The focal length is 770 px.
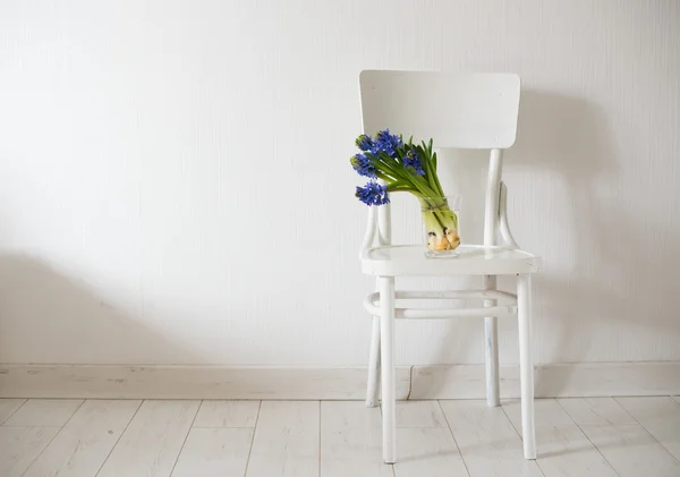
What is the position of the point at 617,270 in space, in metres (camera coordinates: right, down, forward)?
(0.66, 0.08, 1.81)

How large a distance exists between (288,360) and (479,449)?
0.52 m

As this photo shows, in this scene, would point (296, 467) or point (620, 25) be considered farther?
point (620, 25)

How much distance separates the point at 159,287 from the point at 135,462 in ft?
1.60

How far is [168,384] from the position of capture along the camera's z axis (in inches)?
70.3

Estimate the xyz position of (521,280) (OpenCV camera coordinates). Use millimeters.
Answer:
(338, 78, 1421)

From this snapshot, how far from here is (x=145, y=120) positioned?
1.76 metres

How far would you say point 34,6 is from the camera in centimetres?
174

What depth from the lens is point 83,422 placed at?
163 cm

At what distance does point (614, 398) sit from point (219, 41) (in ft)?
4.06

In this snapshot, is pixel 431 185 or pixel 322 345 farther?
pixel 322 345

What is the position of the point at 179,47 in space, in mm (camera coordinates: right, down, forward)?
(-365, -436, 1742)

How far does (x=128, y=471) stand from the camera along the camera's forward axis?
137 cm

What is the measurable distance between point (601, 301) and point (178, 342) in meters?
1.00

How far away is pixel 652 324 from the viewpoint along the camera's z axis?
71.9 inches

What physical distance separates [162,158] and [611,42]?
107cm

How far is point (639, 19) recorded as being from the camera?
1.76 meters

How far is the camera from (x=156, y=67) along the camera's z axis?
5.73 ft

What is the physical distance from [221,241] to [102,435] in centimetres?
50

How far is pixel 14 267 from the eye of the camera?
5.90 feet

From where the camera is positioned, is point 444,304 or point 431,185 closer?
point 431,185
